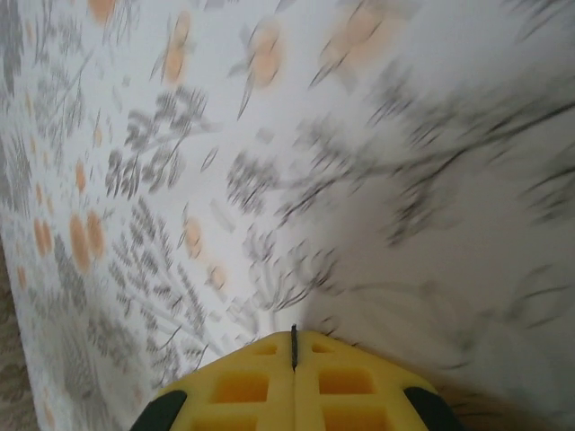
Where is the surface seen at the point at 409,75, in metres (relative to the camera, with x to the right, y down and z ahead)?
(0.022, -0.026, 0.064)

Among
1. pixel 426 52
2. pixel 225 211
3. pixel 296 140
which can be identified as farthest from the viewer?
pixel 225 211

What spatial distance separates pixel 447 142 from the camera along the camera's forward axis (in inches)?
2.41

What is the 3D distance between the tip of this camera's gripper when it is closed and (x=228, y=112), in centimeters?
6.9

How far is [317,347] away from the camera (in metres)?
0.08

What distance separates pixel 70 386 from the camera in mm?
349

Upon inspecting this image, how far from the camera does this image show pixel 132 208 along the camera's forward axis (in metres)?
0.17

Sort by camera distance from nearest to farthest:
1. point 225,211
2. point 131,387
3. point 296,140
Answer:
1. point 296,140
2. point 225,211
3. point 131,387

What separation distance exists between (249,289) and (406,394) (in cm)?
5.9

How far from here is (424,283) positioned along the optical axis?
0.07 m

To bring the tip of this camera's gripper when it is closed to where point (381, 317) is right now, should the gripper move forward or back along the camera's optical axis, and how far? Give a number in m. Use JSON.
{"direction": "back", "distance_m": 0.017}

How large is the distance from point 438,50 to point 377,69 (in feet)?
0.04

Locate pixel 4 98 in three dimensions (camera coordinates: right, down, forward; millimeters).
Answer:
(-310, -127, 376)

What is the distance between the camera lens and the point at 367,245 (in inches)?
2.99

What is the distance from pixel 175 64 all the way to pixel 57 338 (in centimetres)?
36.5

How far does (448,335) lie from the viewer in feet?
0.22

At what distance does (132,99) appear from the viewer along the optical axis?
0.15m

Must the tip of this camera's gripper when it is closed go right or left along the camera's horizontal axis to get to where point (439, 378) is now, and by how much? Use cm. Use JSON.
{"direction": "right", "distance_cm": 2.8}

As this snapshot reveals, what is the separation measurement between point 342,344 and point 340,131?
48 millimetres

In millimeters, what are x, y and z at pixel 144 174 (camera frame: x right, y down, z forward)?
(-63, -17, 151)

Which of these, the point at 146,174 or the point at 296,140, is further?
the point at 146,174

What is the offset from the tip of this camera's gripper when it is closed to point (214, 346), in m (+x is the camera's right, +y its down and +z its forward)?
(-0.029, 0.013, 0.036)

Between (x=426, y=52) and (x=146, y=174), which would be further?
(x=146, y=174)

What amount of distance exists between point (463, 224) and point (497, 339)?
0.02 meters

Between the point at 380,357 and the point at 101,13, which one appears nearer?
the point at 380,357

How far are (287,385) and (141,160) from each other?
121 mm

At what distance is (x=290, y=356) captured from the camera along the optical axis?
0.07 meters
